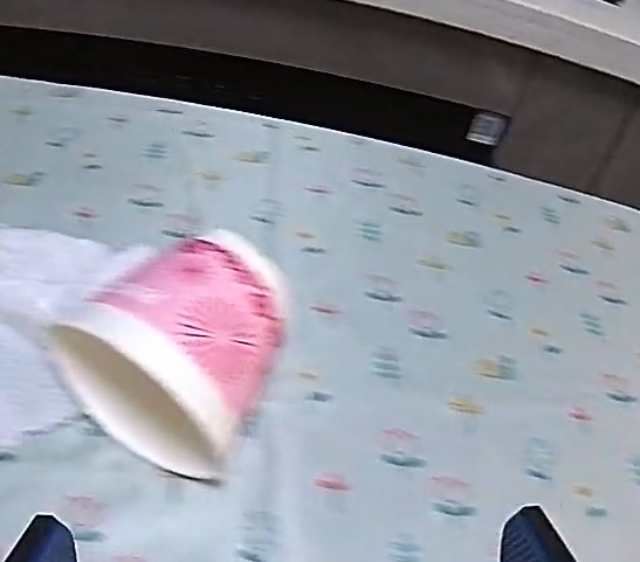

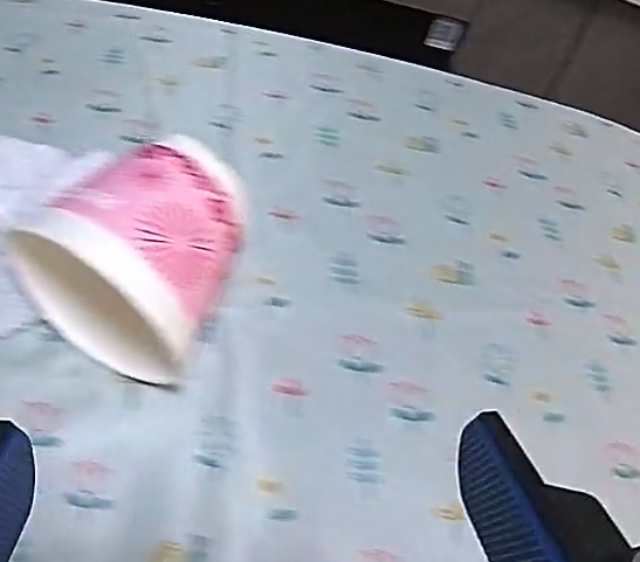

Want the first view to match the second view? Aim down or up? Down
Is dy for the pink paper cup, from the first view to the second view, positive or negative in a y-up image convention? Positive
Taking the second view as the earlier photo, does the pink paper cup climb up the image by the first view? No
